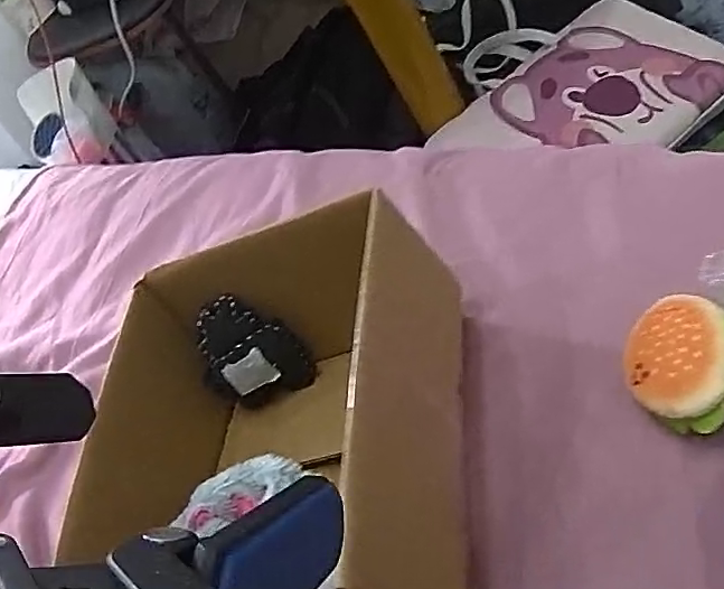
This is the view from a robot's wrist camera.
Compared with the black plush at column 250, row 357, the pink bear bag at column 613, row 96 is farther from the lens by 58.0 cm.
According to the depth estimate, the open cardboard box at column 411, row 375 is 33.0 cm from the camera.
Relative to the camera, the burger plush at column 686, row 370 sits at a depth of 29.5 cm.
